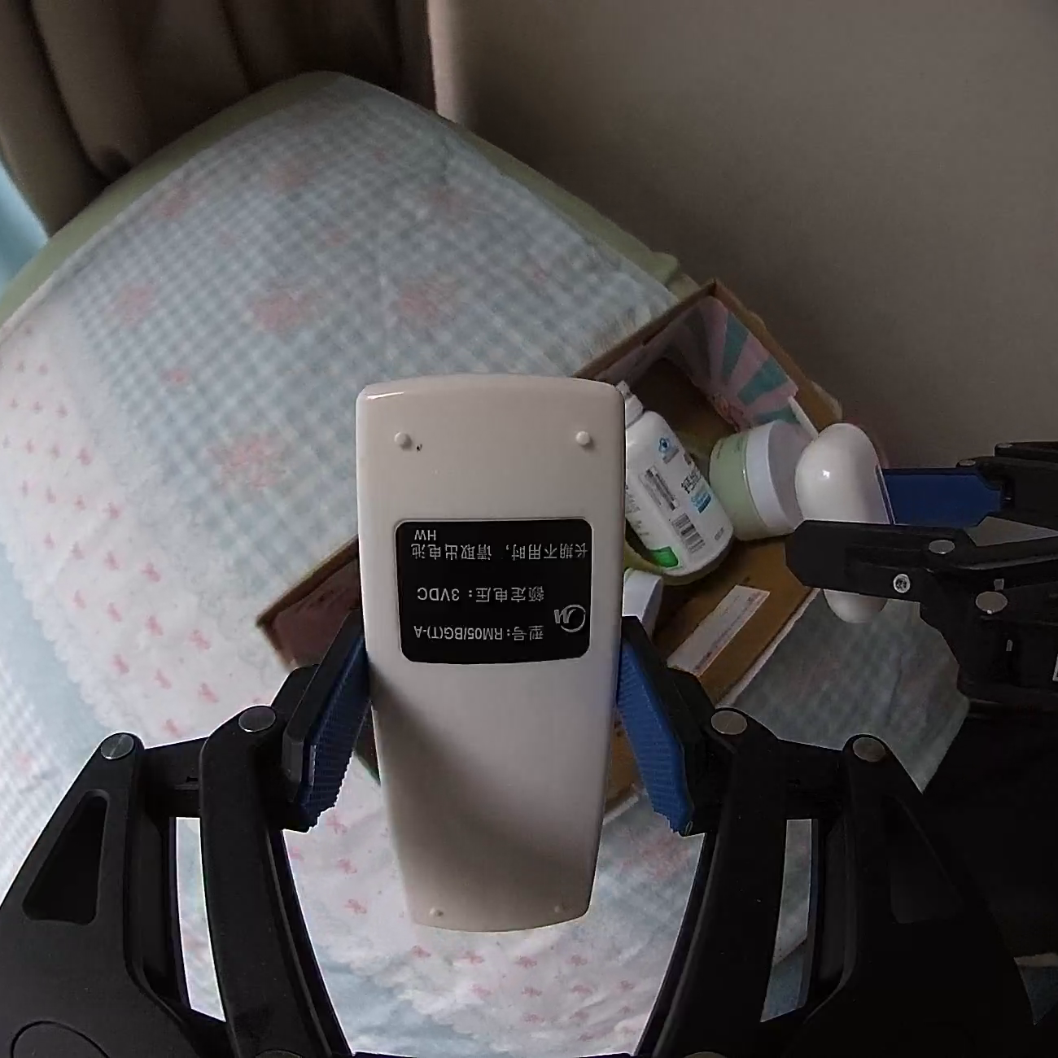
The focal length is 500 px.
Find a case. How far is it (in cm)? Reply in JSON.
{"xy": [836, 488], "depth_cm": 11.2}
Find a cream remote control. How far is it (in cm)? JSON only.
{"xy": [487, 650], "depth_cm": 9.9}
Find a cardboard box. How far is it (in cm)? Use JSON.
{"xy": [731, 650], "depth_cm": 23.4}
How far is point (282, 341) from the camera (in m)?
0.330
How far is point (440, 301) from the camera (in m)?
0.349
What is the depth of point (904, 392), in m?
0.409
